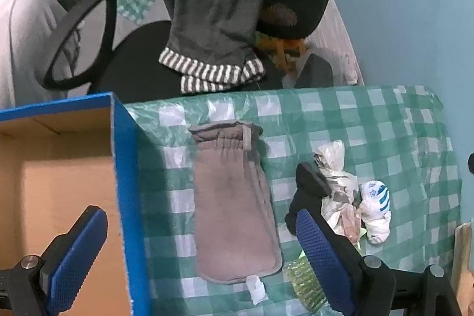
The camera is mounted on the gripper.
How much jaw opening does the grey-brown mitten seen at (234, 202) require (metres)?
0.095 m
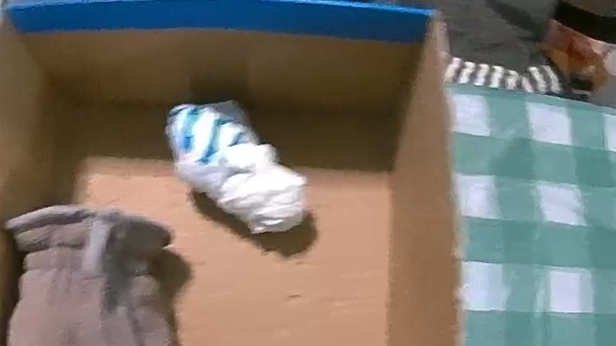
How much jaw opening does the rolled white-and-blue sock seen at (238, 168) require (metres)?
0.044 m
